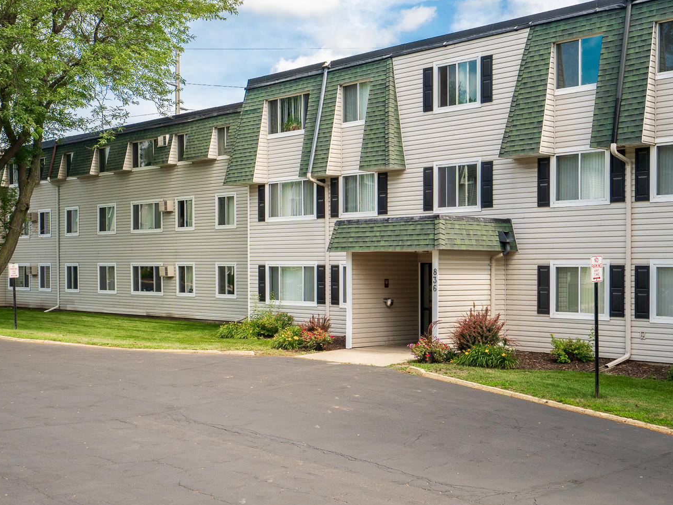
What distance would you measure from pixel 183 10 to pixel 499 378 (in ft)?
67.4

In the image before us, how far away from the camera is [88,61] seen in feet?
85.8

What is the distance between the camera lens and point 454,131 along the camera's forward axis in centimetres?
2081

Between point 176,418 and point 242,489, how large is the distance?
4.14 metres

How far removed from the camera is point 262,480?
28.4 feet

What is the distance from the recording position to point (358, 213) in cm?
2355

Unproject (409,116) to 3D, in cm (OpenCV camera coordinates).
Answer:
(226, -419, 2202)

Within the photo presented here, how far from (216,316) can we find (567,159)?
55.7 ft

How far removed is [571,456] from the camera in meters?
9.69

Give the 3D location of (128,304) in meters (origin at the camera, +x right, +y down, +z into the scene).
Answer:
(-9.65, 2.43, 34.91)

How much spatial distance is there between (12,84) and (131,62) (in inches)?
158

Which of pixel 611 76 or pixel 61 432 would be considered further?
pixel 611 76

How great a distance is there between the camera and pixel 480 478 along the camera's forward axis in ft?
28.8

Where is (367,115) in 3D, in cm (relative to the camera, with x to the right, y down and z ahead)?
(99, -434, 2275)

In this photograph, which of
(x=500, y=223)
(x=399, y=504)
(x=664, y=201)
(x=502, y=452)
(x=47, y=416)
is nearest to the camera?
(x=399, y=504)

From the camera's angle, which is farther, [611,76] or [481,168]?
[481,168]

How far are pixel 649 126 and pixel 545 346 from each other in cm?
616

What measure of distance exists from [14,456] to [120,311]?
2625 centimetres

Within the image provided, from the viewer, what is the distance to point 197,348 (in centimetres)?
2111

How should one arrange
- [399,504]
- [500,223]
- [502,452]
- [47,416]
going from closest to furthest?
[399,504] → [502,452] → [47,416] → [500,223]

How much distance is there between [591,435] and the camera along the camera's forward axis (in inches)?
427

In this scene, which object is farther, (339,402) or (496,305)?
(496,305)

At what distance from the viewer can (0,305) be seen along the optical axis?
44.0 metres
